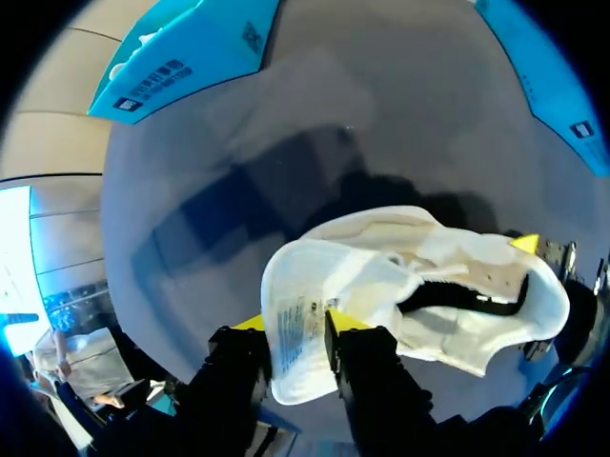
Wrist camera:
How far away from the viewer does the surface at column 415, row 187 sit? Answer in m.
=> 0.174 meters.
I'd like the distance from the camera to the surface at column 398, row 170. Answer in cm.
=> 17.7 centimeters.
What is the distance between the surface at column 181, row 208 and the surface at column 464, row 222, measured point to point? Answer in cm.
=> 36.3 centimeters.
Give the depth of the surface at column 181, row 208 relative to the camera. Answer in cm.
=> 25.8 centimeters.
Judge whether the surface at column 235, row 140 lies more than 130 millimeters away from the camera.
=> Yep.
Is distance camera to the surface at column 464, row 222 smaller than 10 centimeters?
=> Nope.
